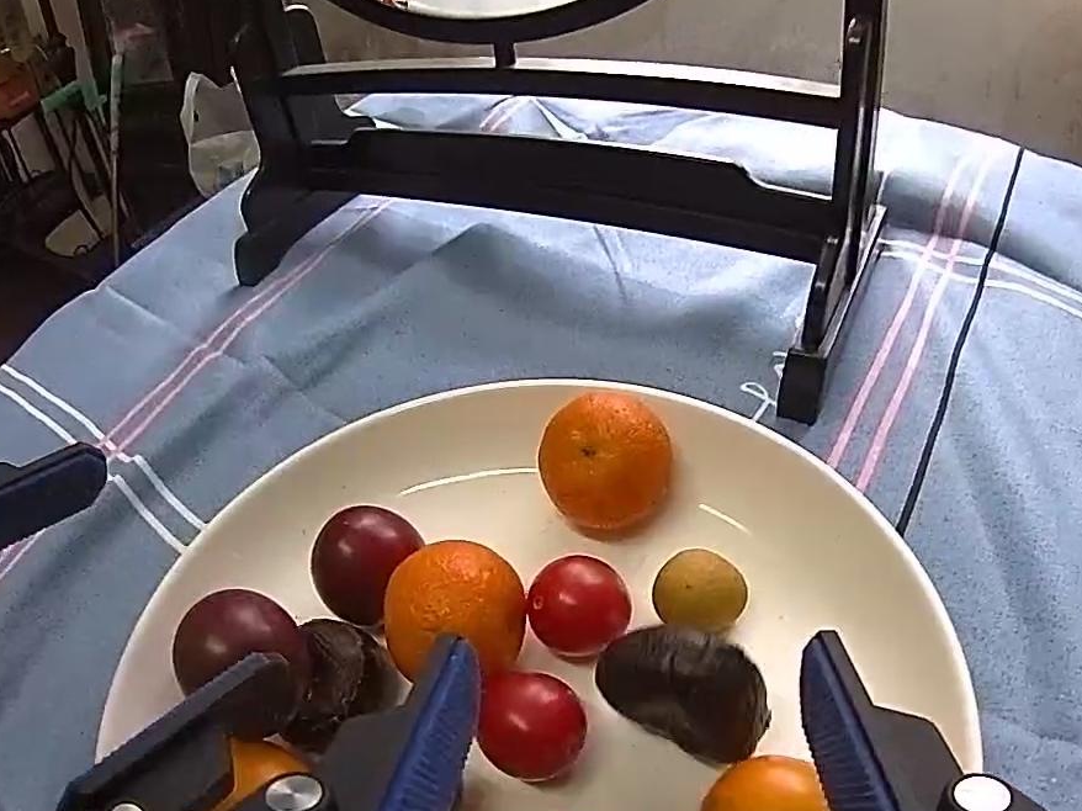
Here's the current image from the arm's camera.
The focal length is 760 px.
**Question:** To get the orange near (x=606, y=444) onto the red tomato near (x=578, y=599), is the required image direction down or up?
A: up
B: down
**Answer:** B

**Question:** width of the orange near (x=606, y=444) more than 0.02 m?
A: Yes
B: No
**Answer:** A

